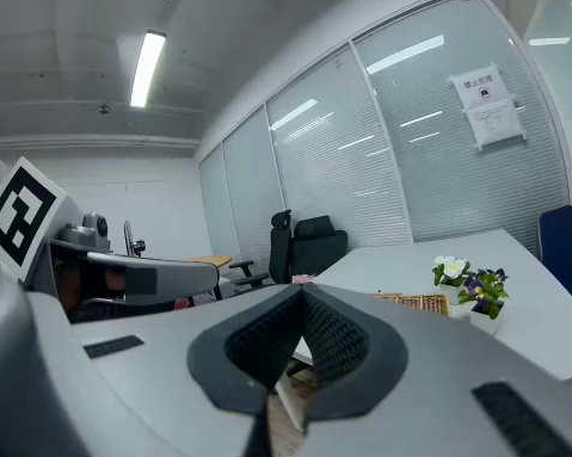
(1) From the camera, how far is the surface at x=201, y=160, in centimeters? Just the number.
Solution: 303.9
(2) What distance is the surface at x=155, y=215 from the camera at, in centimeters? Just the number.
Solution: 279.1
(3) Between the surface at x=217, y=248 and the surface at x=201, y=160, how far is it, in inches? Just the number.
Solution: 64.2
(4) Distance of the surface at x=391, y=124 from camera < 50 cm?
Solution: No
